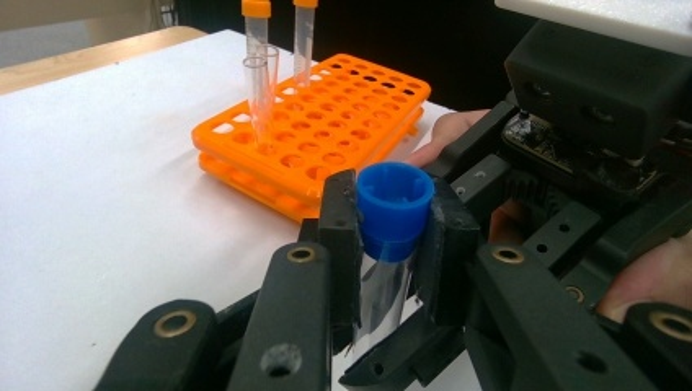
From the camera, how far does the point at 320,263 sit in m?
0.070

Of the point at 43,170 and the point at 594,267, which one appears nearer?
the point at 594,267

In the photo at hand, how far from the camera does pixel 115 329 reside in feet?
0.649

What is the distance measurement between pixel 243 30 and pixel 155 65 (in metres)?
1.023

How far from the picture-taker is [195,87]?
41.1 centimetres

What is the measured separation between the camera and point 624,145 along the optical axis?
0.338 feet

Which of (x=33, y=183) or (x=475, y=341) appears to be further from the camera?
(x=33, y=183)

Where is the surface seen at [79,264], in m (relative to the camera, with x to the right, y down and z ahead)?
(-0.170, 0.044, 0.224)

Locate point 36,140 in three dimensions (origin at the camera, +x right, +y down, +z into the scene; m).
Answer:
(-0.266, -0.047, 0.302)

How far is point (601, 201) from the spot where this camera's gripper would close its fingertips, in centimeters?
7.1

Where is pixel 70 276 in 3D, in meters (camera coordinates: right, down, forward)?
(-0.170, 0.050, 0.217)

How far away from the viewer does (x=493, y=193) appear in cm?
13.5

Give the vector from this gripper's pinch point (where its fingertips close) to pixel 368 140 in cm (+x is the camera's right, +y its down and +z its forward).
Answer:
(0.8, -4.7, 18.0)

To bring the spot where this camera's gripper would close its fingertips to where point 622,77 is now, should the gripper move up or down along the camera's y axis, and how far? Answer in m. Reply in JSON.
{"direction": "up", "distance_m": 0.032}

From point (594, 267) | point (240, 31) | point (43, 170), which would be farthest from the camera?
point (240, 31)

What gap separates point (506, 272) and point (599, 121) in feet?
0.219

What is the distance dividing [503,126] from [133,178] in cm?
27.9

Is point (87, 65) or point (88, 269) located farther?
point (87, 65)

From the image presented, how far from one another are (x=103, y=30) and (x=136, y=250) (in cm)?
199.0

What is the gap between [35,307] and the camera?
0.658ft

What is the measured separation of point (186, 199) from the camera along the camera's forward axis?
0.279 m

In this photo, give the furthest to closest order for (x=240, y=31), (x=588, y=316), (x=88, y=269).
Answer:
(x=240, y=31)
(x=88, y=269)
(x=588, y=316)

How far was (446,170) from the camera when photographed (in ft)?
0.453

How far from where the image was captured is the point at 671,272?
9.8cm

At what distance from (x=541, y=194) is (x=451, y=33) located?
900 mm

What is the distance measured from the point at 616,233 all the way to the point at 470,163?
2.16 inches

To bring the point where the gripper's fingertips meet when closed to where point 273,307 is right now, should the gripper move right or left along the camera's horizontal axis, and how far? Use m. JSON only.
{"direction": "left", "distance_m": 0.022}
